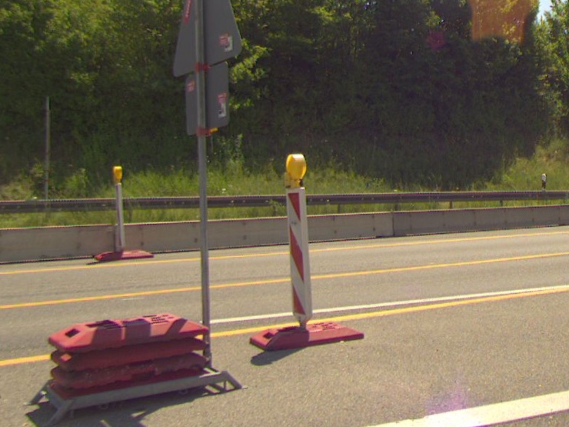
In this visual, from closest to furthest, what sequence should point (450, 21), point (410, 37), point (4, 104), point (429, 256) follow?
1. point (429, 256)
2. point (4, 104)
3. point (410, 37)
4. point (450, 21)

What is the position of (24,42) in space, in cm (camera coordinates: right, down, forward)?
(-842, -547, 2678)

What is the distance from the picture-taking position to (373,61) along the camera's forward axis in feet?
102

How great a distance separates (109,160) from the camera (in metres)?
26.3

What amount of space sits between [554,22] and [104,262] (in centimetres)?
3293

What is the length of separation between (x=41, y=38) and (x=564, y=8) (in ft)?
88.2

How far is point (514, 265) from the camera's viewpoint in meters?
11.0

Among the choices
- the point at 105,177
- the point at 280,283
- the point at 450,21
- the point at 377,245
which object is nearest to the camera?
the point at 280,283

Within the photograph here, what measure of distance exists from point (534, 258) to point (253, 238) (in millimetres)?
5855

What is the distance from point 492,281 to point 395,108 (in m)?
22.2

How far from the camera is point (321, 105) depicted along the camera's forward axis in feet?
102

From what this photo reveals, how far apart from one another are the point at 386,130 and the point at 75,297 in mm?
22224

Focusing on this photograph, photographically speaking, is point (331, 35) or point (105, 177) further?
point (331, 35)

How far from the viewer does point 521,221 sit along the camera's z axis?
1878 cm

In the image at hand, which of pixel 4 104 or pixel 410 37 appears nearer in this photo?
pixel 4 104

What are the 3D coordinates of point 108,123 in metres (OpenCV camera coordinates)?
(-5.88, -3.00, 27.53)

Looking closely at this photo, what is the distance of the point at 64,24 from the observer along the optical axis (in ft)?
88.5

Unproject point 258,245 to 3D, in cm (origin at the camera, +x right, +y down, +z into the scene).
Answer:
(-46, 58, 1529)

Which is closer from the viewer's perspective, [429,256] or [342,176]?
[429,256]

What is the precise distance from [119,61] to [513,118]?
1728 cm

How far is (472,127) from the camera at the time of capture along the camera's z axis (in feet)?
107

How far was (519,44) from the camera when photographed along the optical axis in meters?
33.4

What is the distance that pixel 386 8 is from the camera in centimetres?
3131
